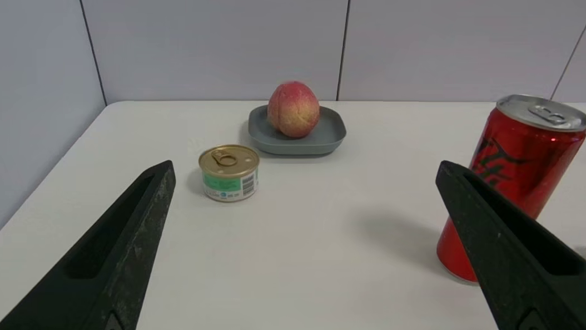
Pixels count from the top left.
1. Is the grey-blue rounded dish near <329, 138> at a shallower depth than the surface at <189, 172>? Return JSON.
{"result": false}
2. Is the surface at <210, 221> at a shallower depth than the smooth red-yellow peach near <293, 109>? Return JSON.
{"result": true}
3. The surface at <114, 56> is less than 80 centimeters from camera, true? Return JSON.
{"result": true}
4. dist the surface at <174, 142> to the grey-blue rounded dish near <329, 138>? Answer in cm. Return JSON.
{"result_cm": 21.6}
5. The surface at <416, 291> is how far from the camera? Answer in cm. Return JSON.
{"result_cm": 29.1}
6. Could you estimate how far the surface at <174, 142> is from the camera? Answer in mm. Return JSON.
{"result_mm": 495}
